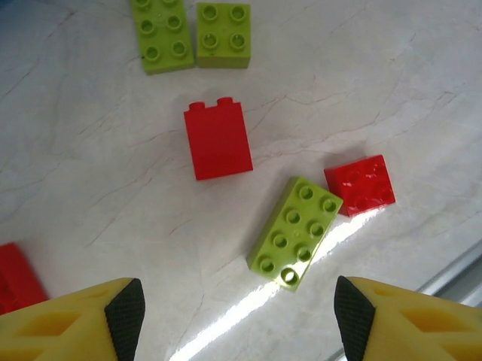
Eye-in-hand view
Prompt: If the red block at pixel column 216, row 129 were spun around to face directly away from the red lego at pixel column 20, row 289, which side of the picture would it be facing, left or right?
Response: Right.

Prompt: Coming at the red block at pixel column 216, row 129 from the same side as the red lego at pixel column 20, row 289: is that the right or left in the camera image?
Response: Left.

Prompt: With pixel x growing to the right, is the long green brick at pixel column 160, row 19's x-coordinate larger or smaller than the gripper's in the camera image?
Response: Smaller.

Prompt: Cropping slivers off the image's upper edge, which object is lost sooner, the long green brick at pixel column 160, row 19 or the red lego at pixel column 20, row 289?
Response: The long green brick.

